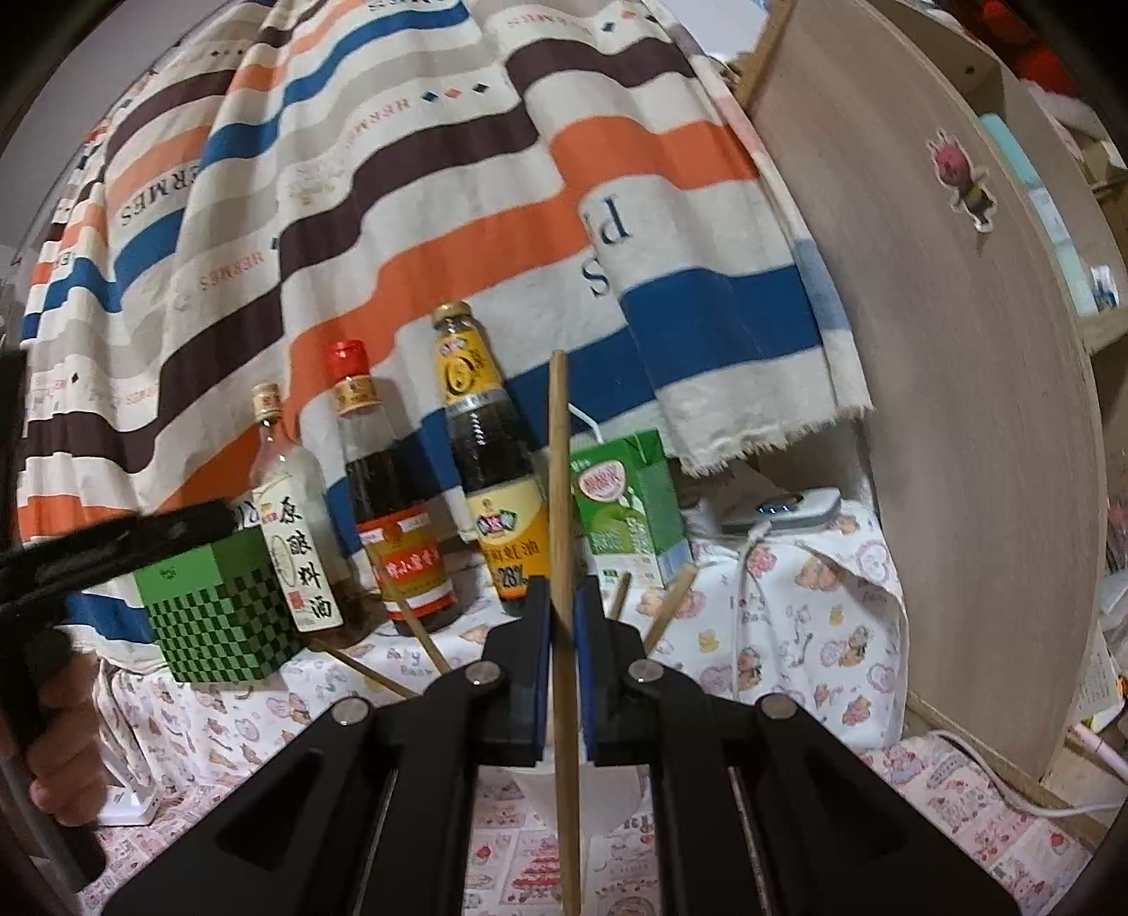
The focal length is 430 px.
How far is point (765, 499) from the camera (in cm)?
34.1
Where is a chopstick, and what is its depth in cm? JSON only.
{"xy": [565, 720], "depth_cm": 11.0}
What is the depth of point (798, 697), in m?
0.257
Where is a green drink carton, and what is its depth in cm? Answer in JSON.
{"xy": [624, 494], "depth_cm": 28.9}
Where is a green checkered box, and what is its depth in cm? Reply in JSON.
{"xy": [217, 609], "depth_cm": 27.4}
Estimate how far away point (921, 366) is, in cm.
17.9
